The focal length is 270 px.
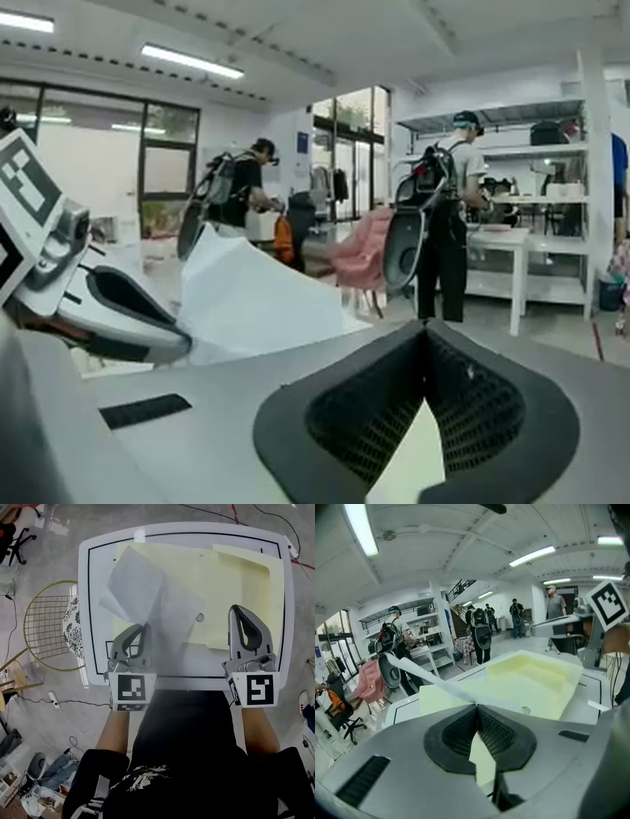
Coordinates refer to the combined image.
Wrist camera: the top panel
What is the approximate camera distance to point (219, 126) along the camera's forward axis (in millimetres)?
4686

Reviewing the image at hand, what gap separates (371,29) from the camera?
2242mm

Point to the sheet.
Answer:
(262,301)

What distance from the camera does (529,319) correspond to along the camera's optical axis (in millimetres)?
1715

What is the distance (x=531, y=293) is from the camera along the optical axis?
1.81 meters

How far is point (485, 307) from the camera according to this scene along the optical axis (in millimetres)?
2120

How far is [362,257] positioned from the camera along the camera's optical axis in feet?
8.52

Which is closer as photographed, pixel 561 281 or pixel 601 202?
pixel 601 202

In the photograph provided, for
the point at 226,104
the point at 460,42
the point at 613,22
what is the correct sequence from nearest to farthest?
the point at 613,22, the point at 460,42, the point at 226,104

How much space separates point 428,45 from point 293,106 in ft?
8.86

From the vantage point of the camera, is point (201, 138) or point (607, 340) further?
point (201, 138)

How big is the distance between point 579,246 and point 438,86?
4.88 m

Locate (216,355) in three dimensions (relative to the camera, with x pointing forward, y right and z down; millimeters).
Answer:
(232, -83, 84)

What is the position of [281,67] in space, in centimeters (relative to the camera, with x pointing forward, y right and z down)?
(305.4, -57.8, -227.0)

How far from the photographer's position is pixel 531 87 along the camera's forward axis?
149.91 inches

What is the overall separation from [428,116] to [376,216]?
1182 mm

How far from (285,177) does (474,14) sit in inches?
176.58

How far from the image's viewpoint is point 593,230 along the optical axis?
4.584 feet
